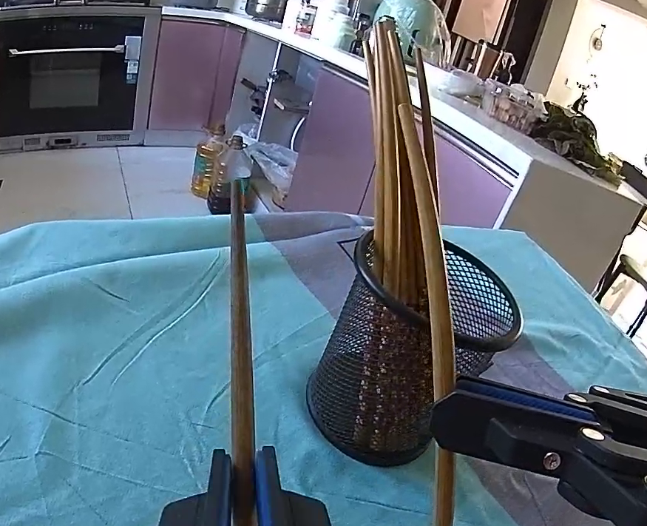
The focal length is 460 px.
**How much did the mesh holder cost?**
The photo doesn't show what the mesh holder cost, so I can't tell.

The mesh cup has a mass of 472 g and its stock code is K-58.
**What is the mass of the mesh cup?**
The mesh cup has a mass of 472 g.

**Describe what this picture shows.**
Two black grippers hold wooden sticks near a black mesh cup of similar sticks on a teal and grey cloth, with a kitchen of pinkish-purple cabinets behind.

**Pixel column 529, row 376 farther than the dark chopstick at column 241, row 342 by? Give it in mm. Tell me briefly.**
It's 180 millimetres deeper.

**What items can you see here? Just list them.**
Wooden sticks, mesh cup, grippers, tablecloth, oven, cabinets, bottles, countertop.

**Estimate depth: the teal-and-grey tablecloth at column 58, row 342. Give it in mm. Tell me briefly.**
It's about 210 millimetres away.

